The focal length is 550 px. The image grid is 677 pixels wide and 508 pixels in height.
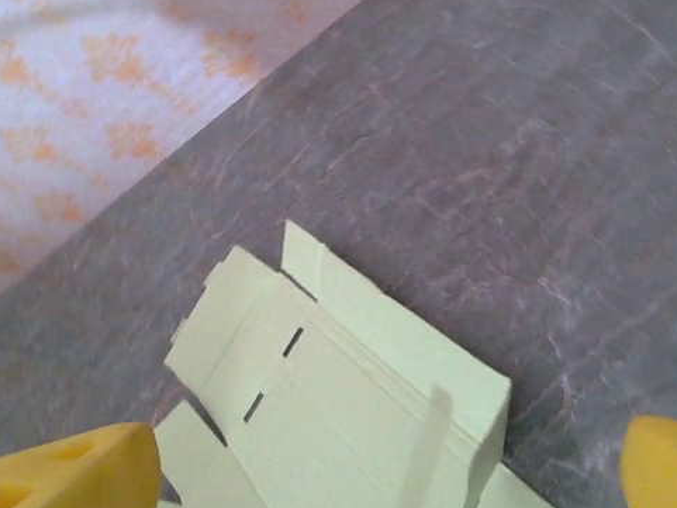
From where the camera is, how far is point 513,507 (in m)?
0.210

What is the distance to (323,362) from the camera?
1.016 feet

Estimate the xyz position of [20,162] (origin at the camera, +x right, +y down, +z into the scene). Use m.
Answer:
(-0.312, -0.091, 0.565)

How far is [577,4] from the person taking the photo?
28.2 centimetres

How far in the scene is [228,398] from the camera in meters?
0.353

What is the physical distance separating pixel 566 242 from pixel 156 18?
37.1 centimetres

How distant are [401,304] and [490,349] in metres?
0.059

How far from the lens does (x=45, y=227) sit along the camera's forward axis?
649 millimetres

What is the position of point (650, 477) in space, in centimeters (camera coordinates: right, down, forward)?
(4.8, 3.5, 8.2)

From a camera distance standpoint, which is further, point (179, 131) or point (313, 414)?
point (179, 131)

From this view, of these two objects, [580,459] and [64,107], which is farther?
[64,107]

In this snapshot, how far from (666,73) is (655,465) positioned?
21.4cm

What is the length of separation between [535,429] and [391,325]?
8.5 cm

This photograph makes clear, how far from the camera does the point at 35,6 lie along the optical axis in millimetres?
432

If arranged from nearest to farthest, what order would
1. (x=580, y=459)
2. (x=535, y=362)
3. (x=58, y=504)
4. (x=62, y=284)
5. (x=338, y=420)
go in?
(x=58, y=504)
(x=580, y=459)
(x=535, y=362)
(x=338, y=420)
(x=62, y=284)

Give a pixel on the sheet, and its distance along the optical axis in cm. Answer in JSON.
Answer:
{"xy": [352, 425], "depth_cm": 27.9}

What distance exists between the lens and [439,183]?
301 mm

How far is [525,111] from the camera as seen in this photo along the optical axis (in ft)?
0.914
